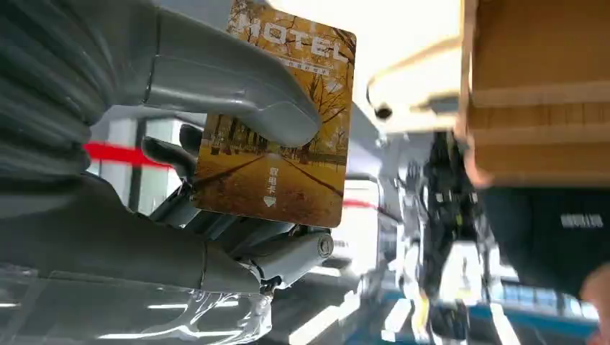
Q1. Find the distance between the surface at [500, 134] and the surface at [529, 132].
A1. 0.013 metres

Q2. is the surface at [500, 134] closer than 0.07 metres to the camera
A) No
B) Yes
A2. A

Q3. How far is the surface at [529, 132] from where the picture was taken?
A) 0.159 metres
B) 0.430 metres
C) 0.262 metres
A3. A

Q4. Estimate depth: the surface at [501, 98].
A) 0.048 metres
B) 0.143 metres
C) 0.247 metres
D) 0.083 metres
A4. B

